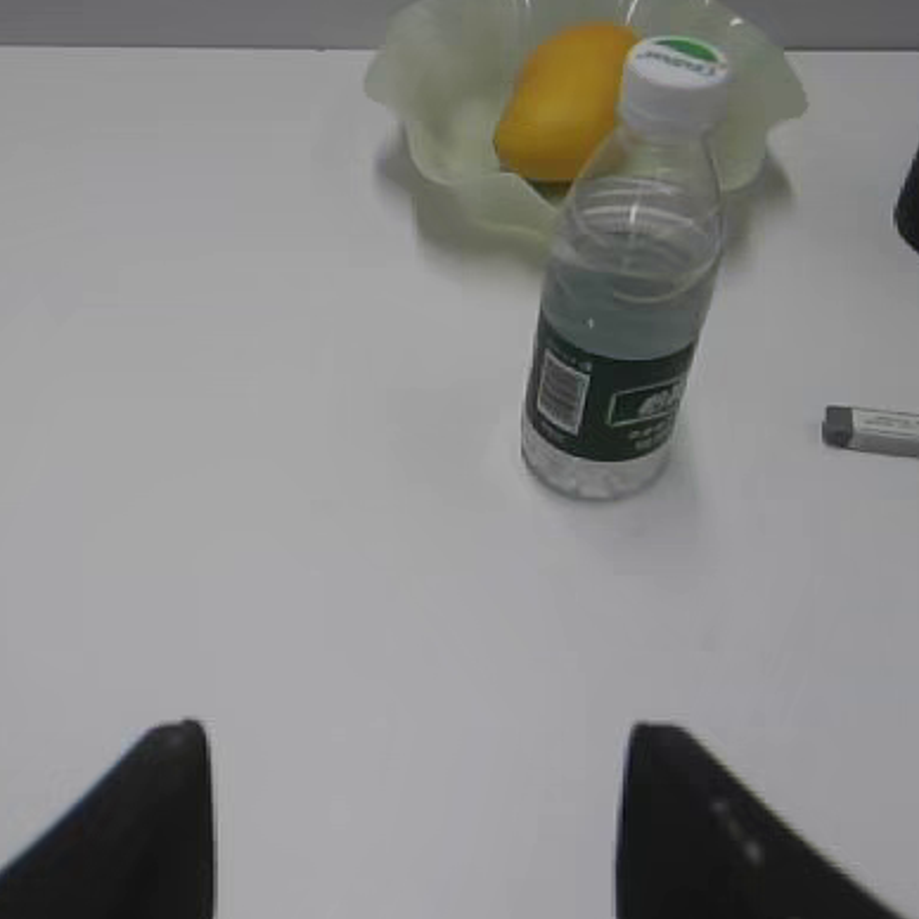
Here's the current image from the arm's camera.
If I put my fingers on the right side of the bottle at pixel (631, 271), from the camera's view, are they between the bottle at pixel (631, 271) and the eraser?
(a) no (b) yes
(b)
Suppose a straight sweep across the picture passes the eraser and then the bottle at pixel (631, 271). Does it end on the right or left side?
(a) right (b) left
(b)
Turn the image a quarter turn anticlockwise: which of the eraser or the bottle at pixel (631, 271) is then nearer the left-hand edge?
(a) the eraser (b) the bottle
(b)
